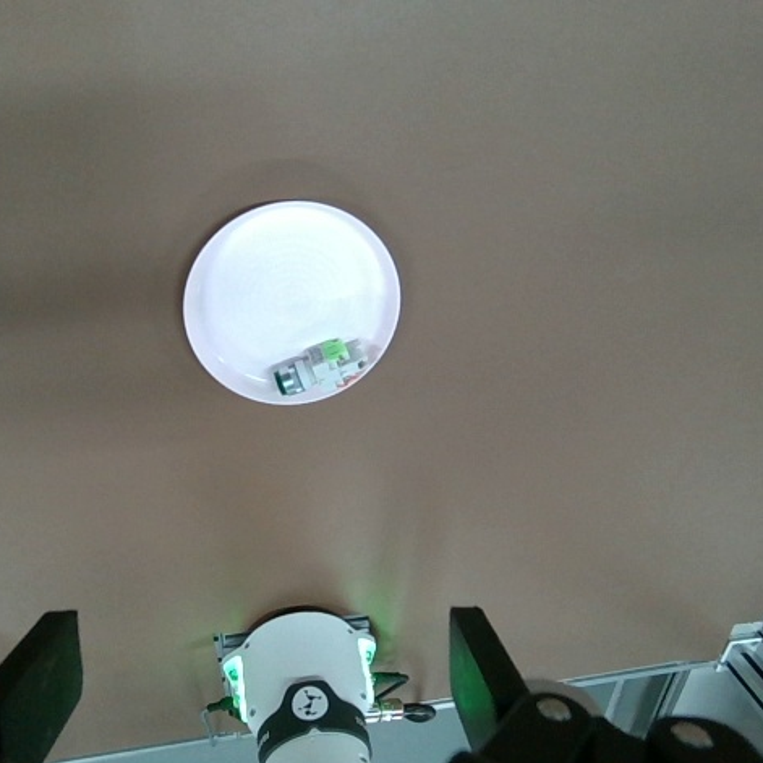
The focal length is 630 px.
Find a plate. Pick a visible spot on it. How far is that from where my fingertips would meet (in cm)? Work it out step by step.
Where the fingertips would meet: at (264, 619), depth: about 16.4 cm
Plate: at (294, 279), depth: about 53.2 cm
Forward = object depth - fingertip depth = 53.2 - 16.4 = 36.8 cm
Right of the fingertips: about 0.0 cm
Down from the fingertips: about -15.5 cm
Total distance = sqrt(forward^2 + right^2 + down^2) = sqrt(36.8^2 + 0.0^2 + (-15.5)^2) = 39.9 cm
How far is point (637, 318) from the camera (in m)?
0.603
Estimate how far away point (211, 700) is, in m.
0.805
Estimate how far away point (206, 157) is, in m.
0.477
